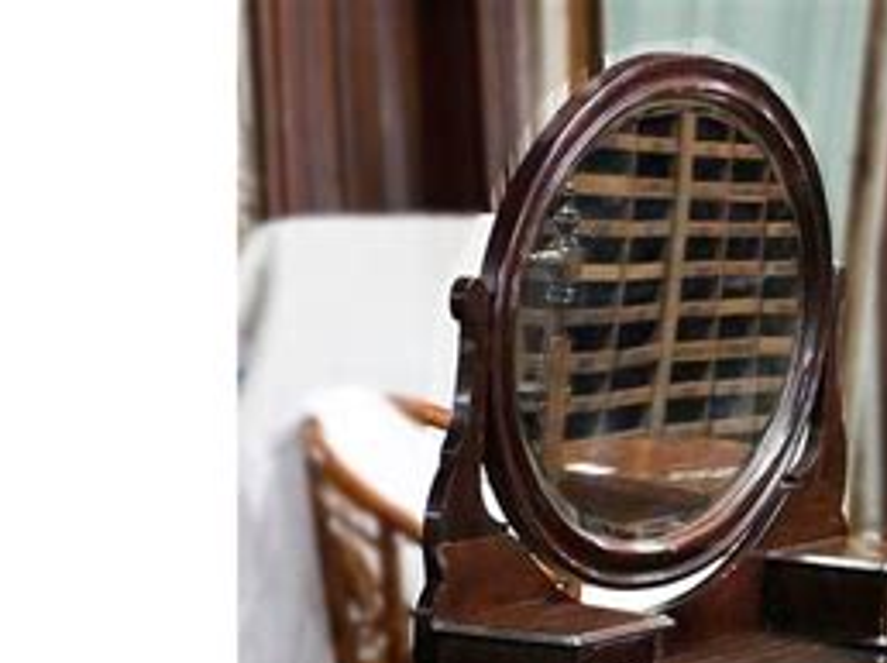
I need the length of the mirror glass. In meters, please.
0.46

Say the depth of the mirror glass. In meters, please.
4.63

